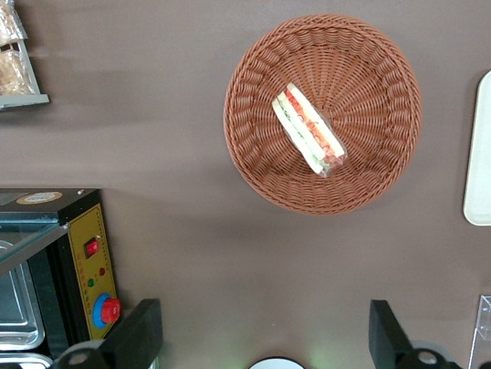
Which side of centre, left or right, is the only one the part of the round reddish-brown basket seen at (383,78) is present in?
A: right
B: left
Answer: A
If the camera turned away from the round reddish-brown basket seen at (383,78) by mistake, from which edge of the view would the round reddish-brown basket seen at (383,78) leave, right or left?
A: left
B: right
Answer: B
